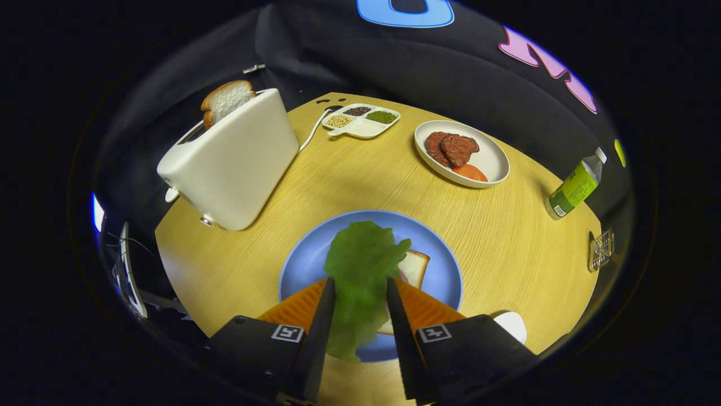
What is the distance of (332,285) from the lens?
13.1 centimetres

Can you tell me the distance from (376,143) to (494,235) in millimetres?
282

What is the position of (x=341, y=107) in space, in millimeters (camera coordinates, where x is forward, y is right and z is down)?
(443, -68, -334)

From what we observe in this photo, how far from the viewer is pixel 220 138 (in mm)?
142

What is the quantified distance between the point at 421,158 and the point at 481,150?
0.157 m

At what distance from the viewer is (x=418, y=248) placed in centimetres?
20.7

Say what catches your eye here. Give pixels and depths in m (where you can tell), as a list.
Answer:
- white oval plate [493,163]: 0.300 m
- blue plate [307,259]: 0.198 m
- leafy greens [360,259]
- white toaster [237,163]: 0.183 m
- bread slice [416,268]: 0.182 m
- green bottle [575,186]

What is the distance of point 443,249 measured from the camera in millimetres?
187

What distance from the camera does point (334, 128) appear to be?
0.349m

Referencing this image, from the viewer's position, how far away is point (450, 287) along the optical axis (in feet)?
0.563

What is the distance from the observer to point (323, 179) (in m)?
0.288

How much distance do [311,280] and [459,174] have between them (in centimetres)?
26.6

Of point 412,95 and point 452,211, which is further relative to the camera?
point 412,95

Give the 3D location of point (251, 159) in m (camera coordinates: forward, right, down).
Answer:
(0.206, -0.152, -0.078)

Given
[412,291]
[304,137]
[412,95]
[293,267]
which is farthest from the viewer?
[412,95]

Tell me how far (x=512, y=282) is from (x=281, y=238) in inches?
13.35

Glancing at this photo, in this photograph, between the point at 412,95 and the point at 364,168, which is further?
the point at 412,95

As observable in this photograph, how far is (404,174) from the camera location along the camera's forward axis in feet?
0.959
